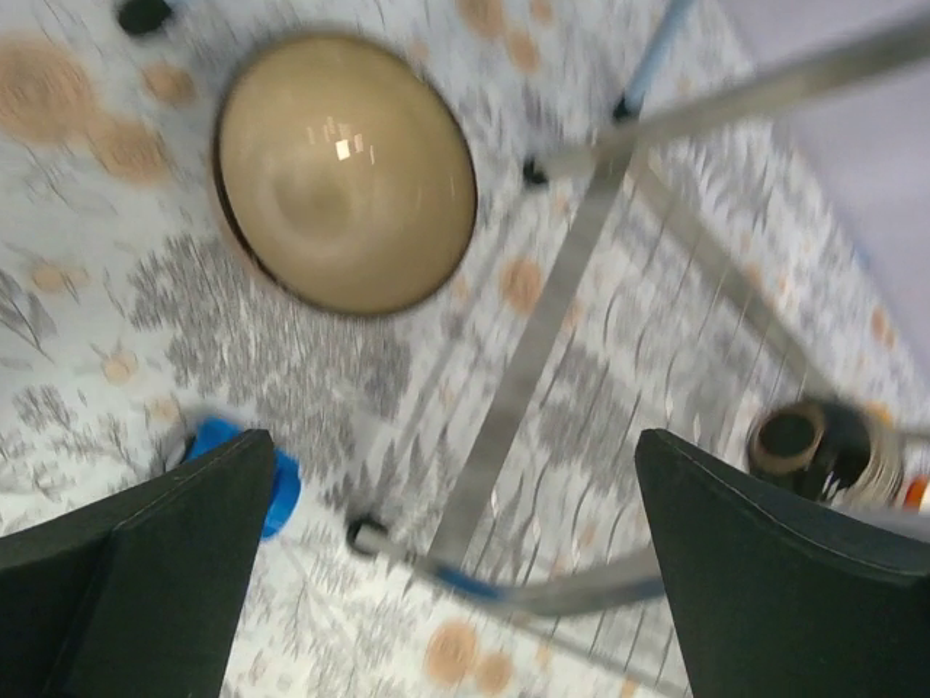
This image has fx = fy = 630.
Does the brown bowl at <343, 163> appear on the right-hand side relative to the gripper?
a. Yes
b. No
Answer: b
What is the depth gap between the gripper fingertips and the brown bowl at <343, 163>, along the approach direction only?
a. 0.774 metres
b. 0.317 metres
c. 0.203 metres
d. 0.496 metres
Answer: c
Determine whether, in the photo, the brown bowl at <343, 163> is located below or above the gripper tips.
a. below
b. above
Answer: b
